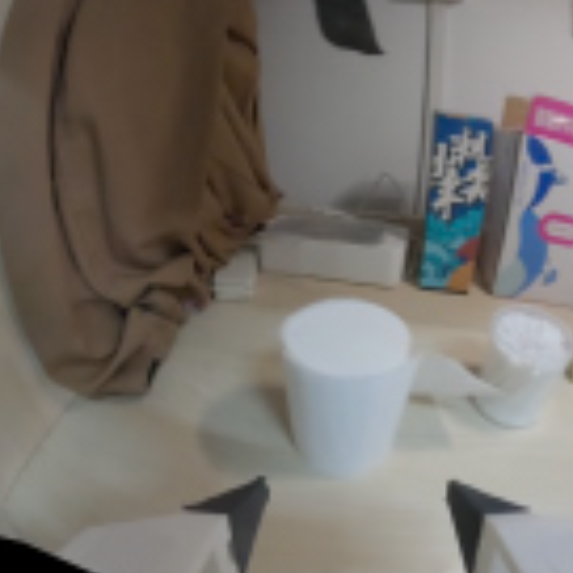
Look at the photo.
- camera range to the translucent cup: 23 centimetres
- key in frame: no
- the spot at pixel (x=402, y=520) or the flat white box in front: the spot at pixel (x=402, y=520)
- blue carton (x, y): (x=461, y=200)
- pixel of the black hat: no black hat in view
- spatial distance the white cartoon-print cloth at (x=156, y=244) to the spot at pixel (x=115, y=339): no white cartoon-print cloth in this image
